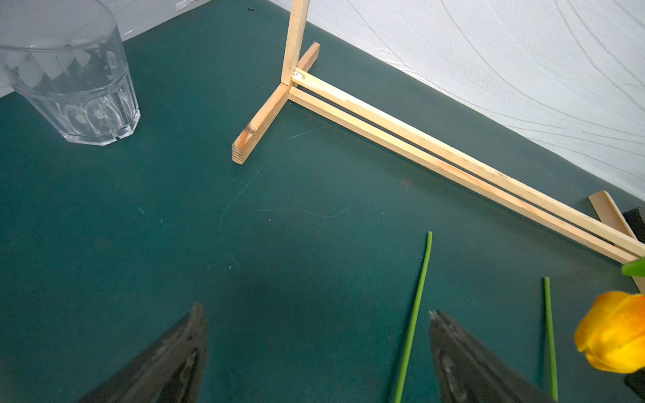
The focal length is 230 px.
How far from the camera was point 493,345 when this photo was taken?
22.1 cm

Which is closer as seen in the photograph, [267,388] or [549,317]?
[267,388]

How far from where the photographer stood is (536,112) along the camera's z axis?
1.548 ft

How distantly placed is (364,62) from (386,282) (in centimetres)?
39.8

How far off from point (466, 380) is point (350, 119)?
28.6 cm

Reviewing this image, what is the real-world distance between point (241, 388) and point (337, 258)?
0.118m

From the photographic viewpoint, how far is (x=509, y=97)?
46.8 centimetres

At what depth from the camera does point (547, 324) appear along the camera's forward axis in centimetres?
25.0

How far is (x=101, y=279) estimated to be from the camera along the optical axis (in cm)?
16.1

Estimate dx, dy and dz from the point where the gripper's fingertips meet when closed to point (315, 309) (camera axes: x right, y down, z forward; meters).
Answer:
(-0.003, 0.041, 0.096)

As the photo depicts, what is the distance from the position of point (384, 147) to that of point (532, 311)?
249 millimetres

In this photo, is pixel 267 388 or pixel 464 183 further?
pixel 464 183

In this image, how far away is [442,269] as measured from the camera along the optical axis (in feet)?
0.817

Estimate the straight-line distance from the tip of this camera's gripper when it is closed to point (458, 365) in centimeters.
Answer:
5.1

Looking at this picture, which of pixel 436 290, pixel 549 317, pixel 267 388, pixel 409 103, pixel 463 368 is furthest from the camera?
pixel 409 103

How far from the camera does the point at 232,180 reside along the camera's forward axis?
0.757 feet

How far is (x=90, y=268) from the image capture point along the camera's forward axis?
163mm

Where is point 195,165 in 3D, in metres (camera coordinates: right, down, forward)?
(-0.125, -0.028, 0.228)

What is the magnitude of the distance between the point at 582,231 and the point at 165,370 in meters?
0.501

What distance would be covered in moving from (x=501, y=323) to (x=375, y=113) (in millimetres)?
260

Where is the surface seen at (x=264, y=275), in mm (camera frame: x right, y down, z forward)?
(-47, 65, 194)

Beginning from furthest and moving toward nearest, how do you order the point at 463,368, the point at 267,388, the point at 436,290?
1. the point at 436,290
2. the point at 267,388
3. the point at 463,368

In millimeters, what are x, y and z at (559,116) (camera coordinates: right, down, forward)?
(497, -152, 466)

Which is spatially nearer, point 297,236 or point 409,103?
point 297,236

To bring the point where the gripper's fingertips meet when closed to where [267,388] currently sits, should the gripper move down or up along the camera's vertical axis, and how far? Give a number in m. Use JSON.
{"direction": "down", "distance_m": 0.076}

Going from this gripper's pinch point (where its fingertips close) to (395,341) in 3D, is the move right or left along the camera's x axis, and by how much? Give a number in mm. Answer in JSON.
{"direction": "right", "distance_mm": 66}

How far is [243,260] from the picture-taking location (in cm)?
19.5
